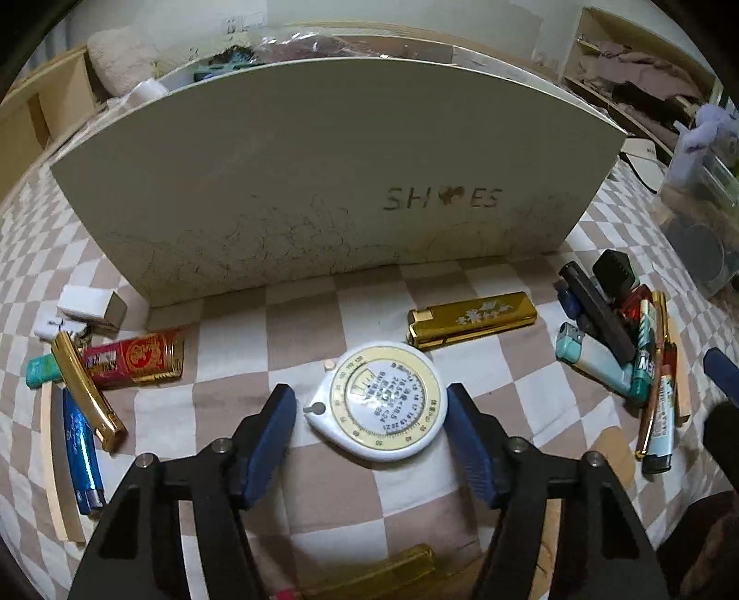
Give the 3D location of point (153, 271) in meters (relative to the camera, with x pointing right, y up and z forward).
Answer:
(-0.113, 0.024, 0.119)

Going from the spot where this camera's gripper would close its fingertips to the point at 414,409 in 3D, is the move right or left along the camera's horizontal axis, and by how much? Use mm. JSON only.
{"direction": "right", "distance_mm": 19}

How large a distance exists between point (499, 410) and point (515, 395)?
1.3 cm

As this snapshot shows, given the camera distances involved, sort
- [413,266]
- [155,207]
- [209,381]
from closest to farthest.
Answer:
[155,207], [209,381], [413,266]

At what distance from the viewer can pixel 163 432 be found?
10.2 cm

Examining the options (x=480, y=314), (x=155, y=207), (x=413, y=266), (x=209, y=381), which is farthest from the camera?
(x=413, y=266)

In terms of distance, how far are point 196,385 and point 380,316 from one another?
0.327ft

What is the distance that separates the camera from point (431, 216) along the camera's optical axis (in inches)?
5.31

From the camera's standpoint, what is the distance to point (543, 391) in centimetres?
12.6

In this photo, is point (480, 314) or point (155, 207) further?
point (480, 314)

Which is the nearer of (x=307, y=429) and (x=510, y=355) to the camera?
(x=307, y=429)

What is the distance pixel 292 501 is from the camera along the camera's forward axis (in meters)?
0.095

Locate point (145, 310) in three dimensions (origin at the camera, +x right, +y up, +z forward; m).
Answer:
(-0.138, 0.004, 0.138)

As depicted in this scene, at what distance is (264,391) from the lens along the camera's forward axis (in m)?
0.120

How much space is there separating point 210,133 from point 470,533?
186 millimetres

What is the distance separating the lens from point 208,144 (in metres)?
0.076

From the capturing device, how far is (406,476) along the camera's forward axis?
10.4cm

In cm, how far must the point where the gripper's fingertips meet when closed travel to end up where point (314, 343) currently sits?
3.3

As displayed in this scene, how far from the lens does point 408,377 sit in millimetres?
112

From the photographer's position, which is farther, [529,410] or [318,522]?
[529,410]

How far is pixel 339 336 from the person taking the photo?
0.137 meters

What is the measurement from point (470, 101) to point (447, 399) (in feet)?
0.393

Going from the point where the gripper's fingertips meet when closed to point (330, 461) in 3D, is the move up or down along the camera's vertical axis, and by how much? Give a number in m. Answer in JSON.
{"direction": "down", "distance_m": 0.025}

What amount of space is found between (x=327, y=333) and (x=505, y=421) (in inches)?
3.83

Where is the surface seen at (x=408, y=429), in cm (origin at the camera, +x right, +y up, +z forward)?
(1.6, -4.3, 10.1)

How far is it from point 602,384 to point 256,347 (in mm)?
203

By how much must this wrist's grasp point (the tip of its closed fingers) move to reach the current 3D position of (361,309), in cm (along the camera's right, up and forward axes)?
(-0.3, 3.9, 1.6)
